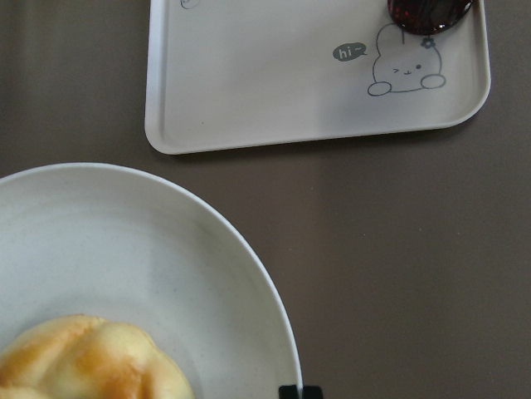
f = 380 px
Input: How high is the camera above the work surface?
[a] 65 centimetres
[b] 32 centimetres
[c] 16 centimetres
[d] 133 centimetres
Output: b
